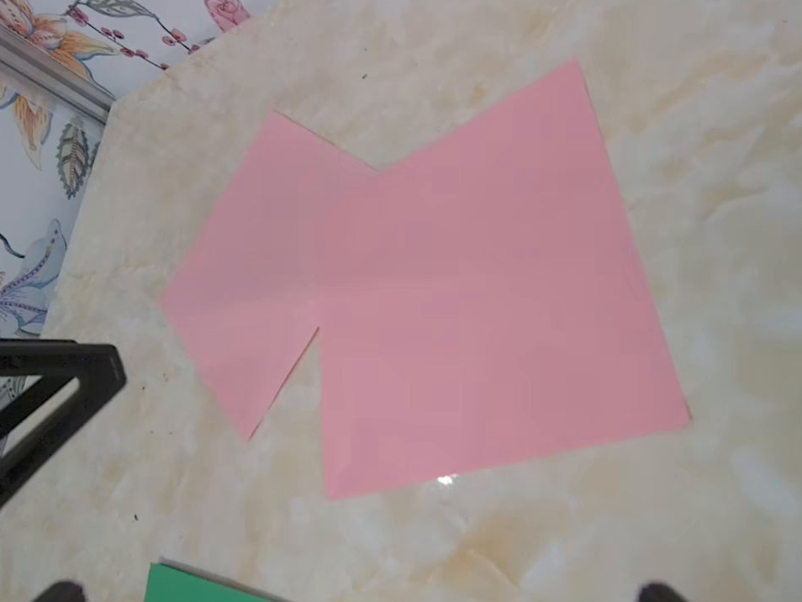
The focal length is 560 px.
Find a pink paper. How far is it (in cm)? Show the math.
Location: (240, 298)
Edge pixels: (201, 375), (337, 148)
Span in pixels = sqrt((337 - 201)**2 + (375 - 148)**2) = 265 px
Physical span ~ 18.8 cm
Depth = focal length * physical span / span in pixels = 560 * 18.8 / 265 = 39.7 cm
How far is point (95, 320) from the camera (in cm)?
57.5
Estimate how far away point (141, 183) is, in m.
0.605
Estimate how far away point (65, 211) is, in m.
0.726
